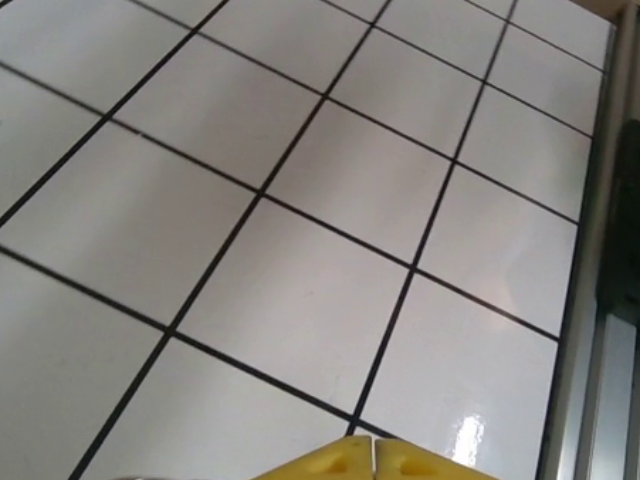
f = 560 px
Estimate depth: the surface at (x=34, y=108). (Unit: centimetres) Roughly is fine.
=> 33 cm.
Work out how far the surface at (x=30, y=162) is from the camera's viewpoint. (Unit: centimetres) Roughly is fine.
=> 31 cm.
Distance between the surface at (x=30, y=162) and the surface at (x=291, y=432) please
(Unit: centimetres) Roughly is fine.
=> 20 cm.
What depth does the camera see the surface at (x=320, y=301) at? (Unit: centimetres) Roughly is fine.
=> 30 cm.
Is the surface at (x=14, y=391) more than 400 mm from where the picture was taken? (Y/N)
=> N.
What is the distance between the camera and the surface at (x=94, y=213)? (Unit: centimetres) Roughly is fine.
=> 30 cm.
